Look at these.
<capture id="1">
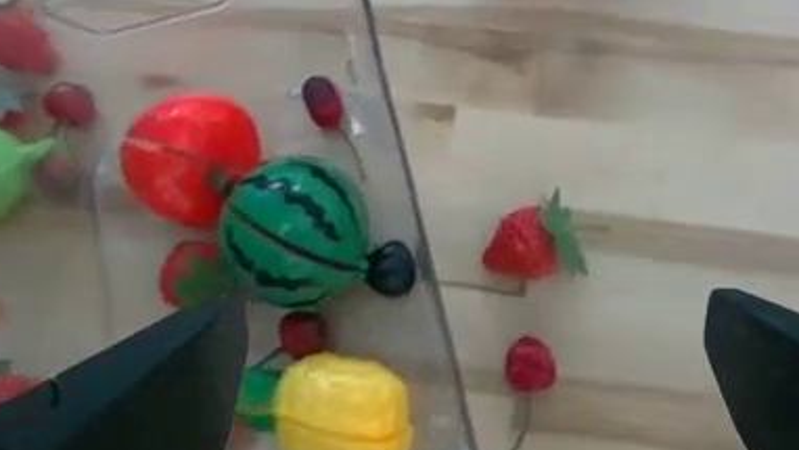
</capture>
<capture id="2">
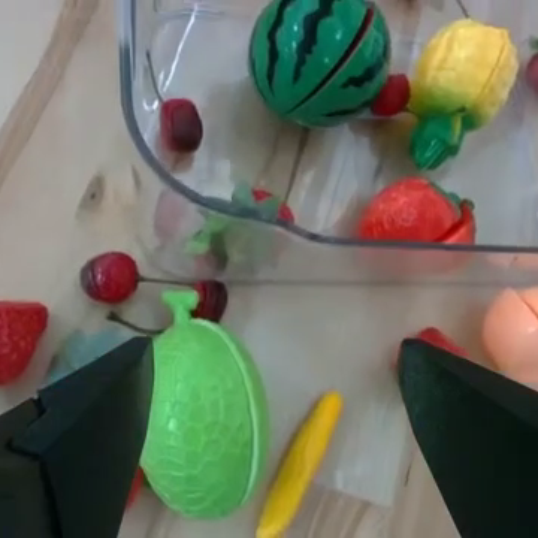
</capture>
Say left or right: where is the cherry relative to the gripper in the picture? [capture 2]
left
